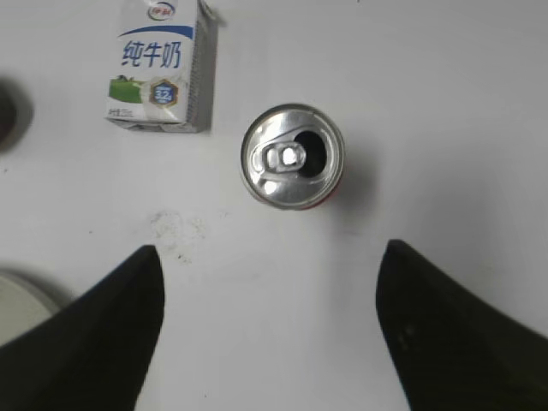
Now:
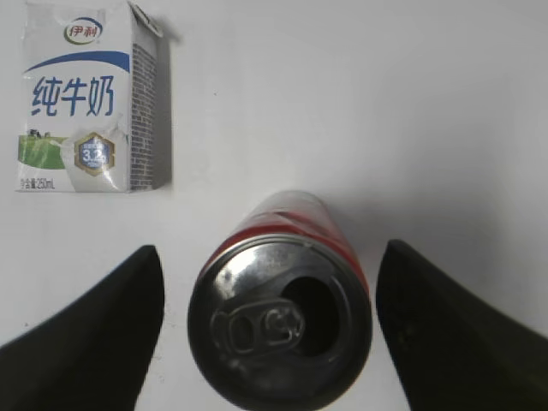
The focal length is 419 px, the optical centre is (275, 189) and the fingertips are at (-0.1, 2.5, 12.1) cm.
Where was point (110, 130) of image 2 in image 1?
[176, 78]
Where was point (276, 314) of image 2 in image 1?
[290, 149]
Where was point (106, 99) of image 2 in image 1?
[175, 57]
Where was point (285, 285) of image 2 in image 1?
[295, 135]
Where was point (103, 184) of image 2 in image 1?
[167, 116]
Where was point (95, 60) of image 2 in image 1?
[168, 31]
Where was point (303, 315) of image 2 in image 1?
[305, 151]
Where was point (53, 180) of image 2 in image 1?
[132, 110]
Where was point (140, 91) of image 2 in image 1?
[197, 55]
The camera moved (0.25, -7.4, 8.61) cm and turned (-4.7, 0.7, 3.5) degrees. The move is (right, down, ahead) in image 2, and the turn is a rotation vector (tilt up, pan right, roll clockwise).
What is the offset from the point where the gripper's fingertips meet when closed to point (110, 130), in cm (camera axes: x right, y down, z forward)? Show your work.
Same point in image 1: (176, 78)
Lens distortion: small
Corrected for the turn = (176, 78) rotated by (4.7, -0.7, -3.5) degrees = (160, 47)
Parallax in y = 47 - 130 = -83 px
Pixels from centre = 47 - 189 = -142 px
Depth = (focal length * move down - pixels from centre * move ahead) / parallax = (419 * (-7.4) - (-142) * 8.61) / (-83) = (-3100.6 - (-1222.62)) / (-83) = -1877.98 / (-83) = 22.6 cm
Right of the camera = (x - centre x) * depth / focal length = (110 - 275) * 22.6 / 419 = -8.9 cm
Down from the camera = (y - centre y) * depth / focal length = (130 - 189) * 22.6 / 419 = -3.2 cm
Offset = (right, down, depth) - fingertips = (-8.9, -3.2, 22.6) - (-0.1, 2.5, 12.1) = (-8.8, -5.7, 10.5) cm
Is that point where the fingertips would close? no
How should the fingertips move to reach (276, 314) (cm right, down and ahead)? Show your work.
Same point in image 1: (290, 149)
Lens distortion: small
Corrected for the turn = (290, 149) rotated by (4.7, -0.7, -3.5) degrees = (281, 113)
Parallax in y = 113 - 314 = -201 px
Pixels from centre = 113 - 189 = -76 px
Depth = (focal length * move down - pixels from centre * move ahead) / parallax = (419 * (-7.4) - (-76) * 8.61) / (-201) = (-3100.6 - (-654.36)) / (-201) = -2446.24 / (-201) = 12.2 cm
Right of the camera = (x - centre x) * depth / focal length = (276 - 275) * 12.2 / 419 = 0.0 cm
Down from the camera = (y - centre y) * depth / focal length = (314 - 189) * 12.2 / 419 = 3.6 cm
Offset = (right, down, depth) - fingertips = (0.0, 3.6, 12.2) - (-0.1, 2.5, 12.1) = (0.1, 1.1, 0.1) cm
Is that point where the fingertips would close? maybe
